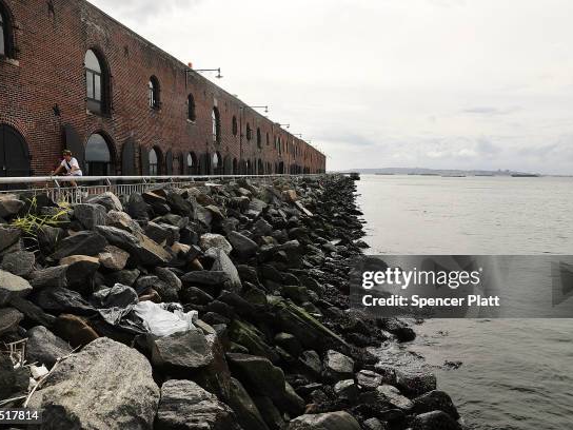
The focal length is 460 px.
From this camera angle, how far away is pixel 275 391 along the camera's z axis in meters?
5.49

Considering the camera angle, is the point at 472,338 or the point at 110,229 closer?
the point at 110,229

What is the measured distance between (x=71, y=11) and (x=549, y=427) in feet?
56.3

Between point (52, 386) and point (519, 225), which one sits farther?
point (519, 225)

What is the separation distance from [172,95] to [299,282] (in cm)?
1672

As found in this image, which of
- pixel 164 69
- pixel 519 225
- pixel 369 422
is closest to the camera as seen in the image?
pixel 369 422

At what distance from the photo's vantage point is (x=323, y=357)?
289 inches

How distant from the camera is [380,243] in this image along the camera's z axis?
2380 centimetres

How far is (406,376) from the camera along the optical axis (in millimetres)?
7166

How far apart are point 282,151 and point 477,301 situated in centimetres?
4586

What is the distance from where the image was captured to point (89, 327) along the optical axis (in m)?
4.74

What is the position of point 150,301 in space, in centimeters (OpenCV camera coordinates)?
(-167, 106, 561)

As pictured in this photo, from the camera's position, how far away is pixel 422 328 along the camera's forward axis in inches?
422

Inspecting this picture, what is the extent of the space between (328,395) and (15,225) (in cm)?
488

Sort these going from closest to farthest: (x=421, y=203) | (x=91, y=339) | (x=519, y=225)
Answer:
(x=91, y=339), (x=519, y=225), (x=421, y=203)

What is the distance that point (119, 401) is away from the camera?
12.1 ft

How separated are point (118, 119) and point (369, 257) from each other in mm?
11530

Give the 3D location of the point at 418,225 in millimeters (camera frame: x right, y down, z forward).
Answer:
(10051, 761, 34635)

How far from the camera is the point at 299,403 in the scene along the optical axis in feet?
18.7

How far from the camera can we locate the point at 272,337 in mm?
7296

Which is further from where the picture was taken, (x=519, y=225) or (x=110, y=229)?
(x=519, y=225)

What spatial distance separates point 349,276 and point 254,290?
6.80m

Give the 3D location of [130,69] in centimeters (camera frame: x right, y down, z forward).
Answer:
(-663, -618, 1945)
